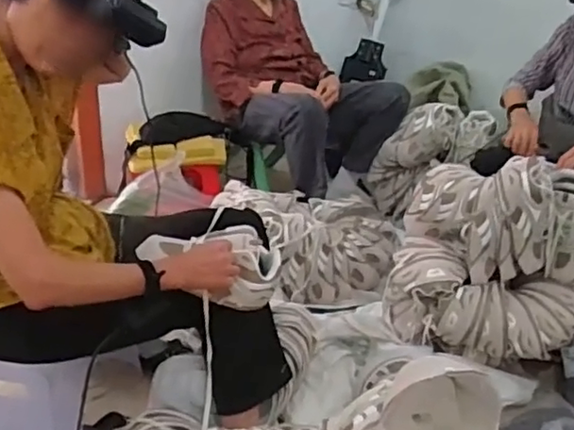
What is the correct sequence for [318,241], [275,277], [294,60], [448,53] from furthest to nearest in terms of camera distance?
1. [448,53]
2. [294,60]
3. [318,241]
4. [275,277]

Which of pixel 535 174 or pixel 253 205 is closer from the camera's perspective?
pixel 535 174

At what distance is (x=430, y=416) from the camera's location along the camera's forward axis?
26.32 inches

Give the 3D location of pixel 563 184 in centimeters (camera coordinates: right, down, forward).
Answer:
(56.9, -6.3, 121.4)

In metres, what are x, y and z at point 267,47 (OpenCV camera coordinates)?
(-0.062, -0.544, 1.965)

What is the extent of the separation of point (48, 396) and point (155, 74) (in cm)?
134.1

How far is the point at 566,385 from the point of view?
1.211 m

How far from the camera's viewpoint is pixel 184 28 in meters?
2.090

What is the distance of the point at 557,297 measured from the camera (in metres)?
1.232

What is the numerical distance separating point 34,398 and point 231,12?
4.400 feet

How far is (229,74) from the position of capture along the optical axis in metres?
1.879

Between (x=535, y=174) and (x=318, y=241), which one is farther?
(x=318, y=241)

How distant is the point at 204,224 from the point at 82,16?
436 mm

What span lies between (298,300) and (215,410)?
0.475m

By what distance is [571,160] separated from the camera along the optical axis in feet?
4.141

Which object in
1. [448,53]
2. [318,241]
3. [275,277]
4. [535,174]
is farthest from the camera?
[448,53]

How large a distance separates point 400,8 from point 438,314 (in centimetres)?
146.6

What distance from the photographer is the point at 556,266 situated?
124.5 cm

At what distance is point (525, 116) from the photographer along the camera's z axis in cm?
143.5

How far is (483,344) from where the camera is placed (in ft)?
4.054

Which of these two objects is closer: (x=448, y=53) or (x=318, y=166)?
(x=318, y=166)

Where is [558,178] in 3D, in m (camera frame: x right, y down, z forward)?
(0.563, -0.075, 1.223)

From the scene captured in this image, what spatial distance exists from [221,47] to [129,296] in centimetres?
128.5
